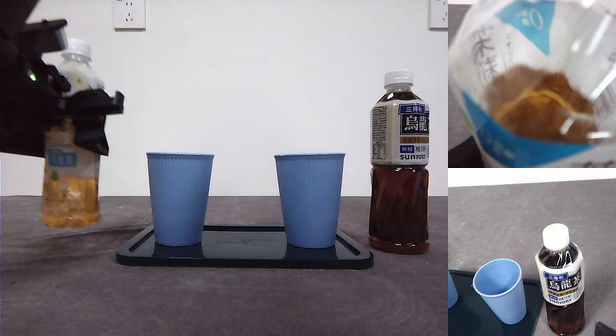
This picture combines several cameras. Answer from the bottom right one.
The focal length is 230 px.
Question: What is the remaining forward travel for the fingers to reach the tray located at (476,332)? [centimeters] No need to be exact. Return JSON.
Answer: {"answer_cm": 26}

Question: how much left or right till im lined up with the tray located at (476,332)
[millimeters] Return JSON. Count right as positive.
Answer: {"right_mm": -75}

